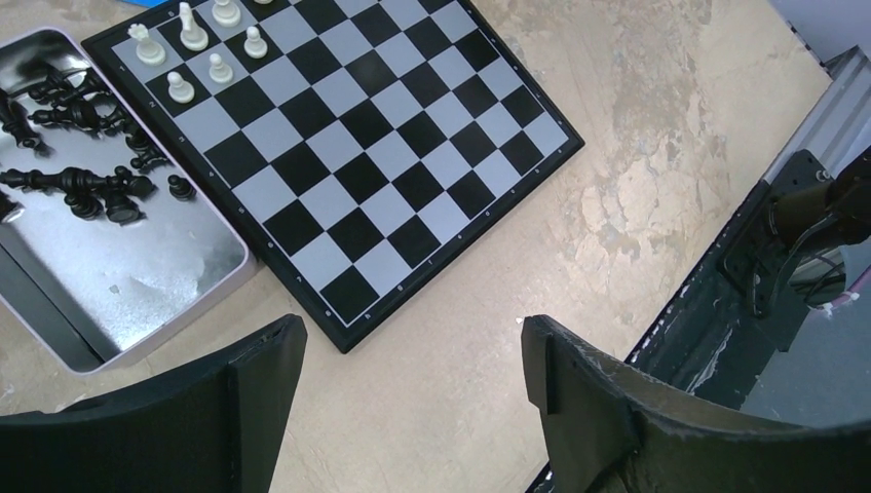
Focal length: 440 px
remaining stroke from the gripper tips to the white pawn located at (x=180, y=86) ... 8.3 in.
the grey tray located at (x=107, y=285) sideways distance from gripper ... Left: 8.5 in.
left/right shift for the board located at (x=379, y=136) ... Left: 1.6 in.
